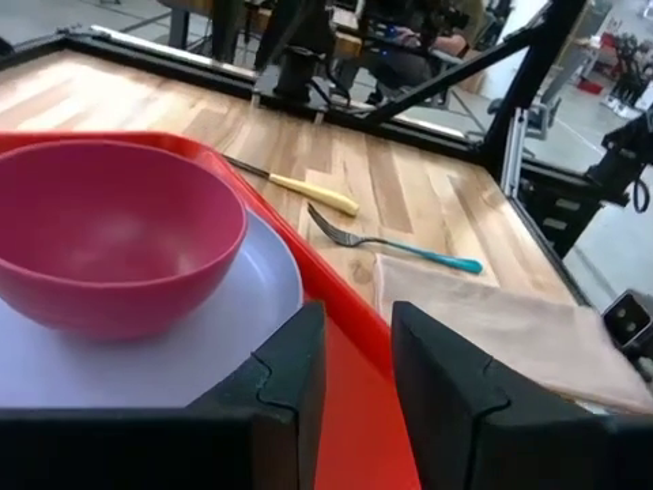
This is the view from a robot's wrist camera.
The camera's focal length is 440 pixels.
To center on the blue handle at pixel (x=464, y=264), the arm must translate right.
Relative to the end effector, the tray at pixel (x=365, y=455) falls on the right.
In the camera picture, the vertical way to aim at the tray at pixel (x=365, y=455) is down.
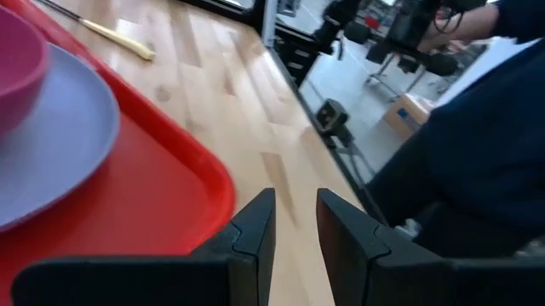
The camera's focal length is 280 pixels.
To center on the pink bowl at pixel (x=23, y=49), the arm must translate left.
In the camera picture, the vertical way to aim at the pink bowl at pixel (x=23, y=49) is up.
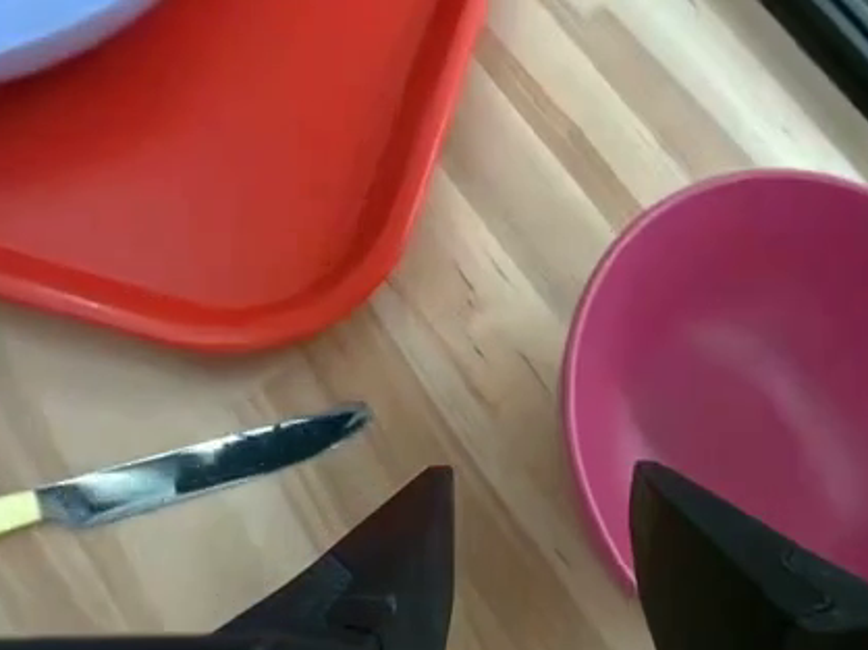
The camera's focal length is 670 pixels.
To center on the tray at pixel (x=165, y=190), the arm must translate left.
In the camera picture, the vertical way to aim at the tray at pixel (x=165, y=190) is up.
